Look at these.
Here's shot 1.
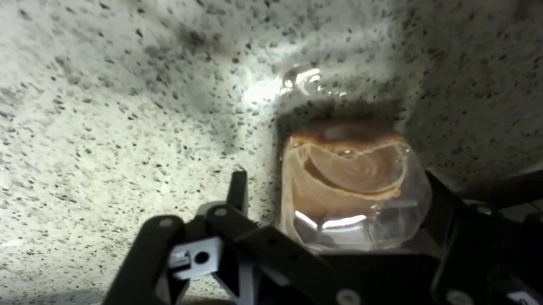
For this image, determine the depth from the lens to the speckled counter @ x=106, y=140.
It's about 15.5 centimeters away.
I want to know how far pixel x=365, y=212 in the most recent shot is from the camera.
Maybe 12.3 centimeters.
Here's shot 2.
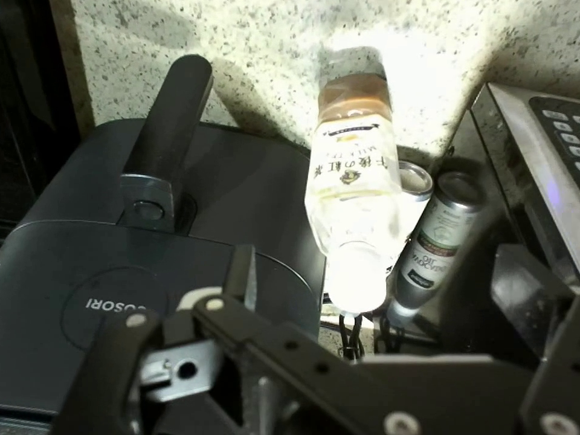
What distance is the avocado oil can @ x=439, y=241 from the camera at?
43.1 centimeters from the camera.
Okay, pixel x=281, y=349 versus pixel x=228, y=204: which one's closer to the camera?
Closer: pixel x=281, y=349
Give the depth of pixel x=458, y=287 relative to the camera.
It's about 42.5 centimeters away.
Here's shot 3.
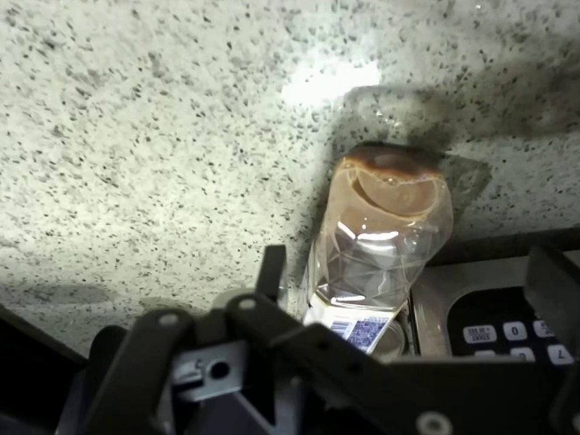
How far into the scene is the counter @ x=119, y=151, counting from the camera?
The counter @ x=119, y=151 sits about 25.0 centimeters away.
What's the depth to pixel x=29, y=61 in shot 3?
Maybe 21.1 centimeters.
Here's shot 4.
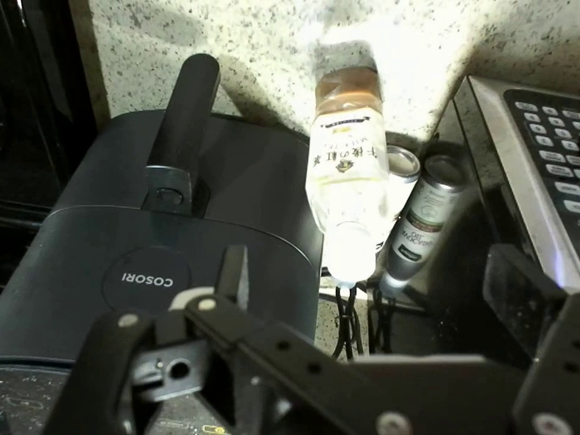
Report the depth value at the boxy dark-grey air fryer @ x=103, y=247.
The depth is 32.2 centimeters.
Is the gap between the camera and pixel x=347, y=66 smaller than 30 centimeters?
No.
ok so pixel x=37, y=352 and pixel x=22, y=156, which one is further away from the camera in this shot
It would be pixel x=22, y=156.
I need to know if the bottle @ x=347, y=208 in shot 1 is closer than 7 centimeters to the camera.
No.
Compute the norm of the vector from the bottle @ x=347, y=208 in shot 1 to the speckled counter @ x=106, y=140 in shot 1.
About 12.0 centimeters.
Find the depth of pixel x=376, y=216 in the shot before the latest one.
Somewhere near 20.5 centimeters.
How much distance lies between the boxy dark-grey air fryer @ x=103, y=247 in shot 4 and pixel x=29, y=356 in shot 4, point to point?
roughly 8.7 centimeters
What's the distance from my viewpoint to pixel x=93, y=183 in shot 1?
Depth: 17.5 centimeters.
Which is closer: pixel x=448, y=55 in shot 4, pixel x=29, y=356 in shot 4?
The closer one is pixel x=29, y=356 in shot 4.
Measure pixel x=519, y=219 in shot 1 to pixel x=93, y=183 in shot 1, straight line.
Around 23.9 centimeters.
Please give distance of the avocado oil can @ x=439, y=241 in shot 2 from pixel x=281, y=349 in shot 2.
Around 37.1 centimeters, point to point.
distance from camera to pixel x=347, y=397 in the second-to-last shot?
It's about 7.7 centimeters away.
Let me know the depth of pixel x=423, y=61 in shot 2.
It's roughly 36.3 centimeters from the lens.
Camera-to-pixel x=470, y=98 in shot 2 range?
The camera is 38.0 centimeters from pixel x=470, y=98 in shot 2.
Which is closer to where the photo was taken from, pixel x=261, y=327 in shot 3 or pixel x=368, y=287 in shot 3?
Pixel x=261, y=327 in shot 3 is closer.
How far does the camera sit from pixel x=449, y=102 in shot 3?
That's 21.4 centimeters.
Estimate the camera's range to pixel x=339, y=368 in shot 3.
8.4 centimeters or so.
